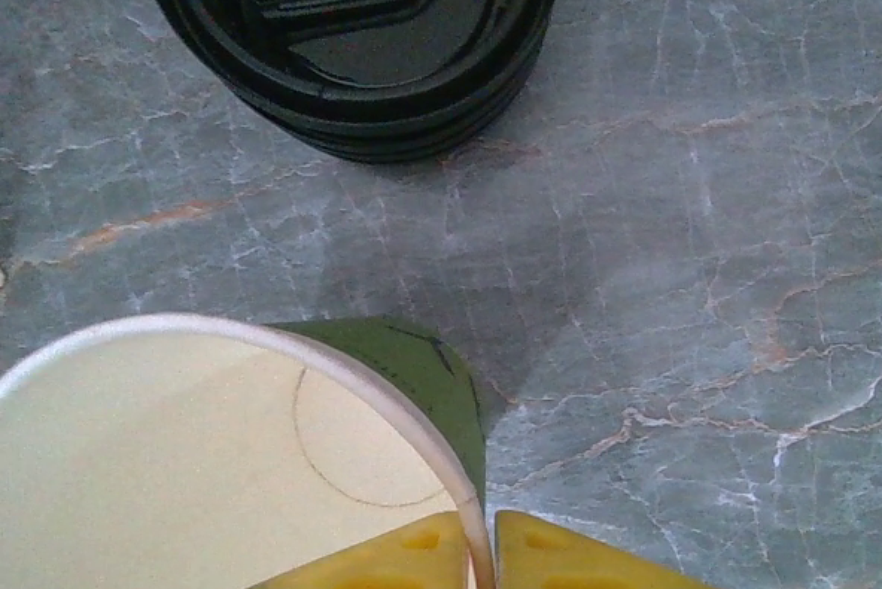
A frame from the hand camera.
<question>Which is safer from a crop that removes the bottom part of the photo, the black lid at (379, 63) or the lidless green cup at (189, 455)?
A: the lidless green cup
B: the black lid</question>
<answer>B</answer>
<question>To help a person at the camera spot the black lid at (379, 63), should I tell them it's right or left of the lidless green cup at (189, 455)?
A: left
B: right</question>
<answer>B</answer>
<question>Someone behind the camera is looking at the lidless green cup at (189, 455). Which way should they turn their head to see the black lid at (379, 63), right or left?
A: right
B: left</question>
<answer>A</answer>
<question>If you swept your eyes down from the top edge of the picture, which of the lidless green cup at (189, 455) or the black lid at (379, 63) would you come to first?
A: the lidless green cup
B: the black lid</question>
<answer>B</answer>
